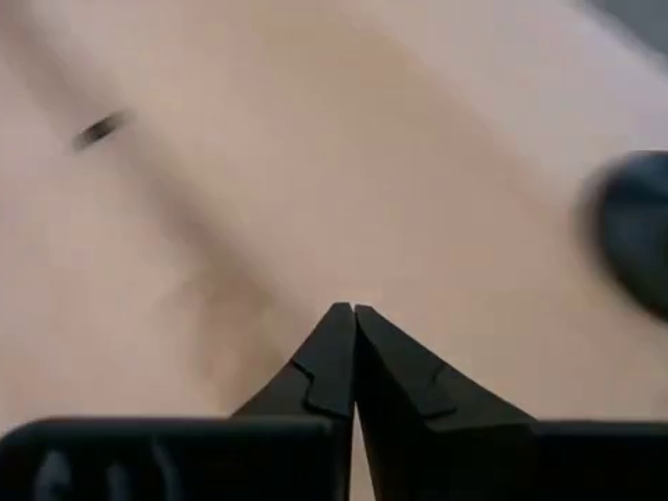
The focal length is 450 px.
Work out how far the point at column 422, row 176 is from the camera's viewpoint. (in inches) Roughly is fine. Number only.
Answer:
6
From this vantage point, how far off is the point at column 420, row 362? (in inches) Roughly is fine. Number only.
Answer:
3
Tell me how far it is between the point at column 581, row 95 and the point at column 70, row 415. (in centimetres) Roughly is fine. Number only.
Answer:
30
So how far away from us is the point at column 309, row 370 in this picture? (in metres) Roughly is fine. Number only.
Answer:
0.07
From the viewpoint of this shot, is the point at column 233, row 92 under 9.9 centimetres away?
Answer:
No
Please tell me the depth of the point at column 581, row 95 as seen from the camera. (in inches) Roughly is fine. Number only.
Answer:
7
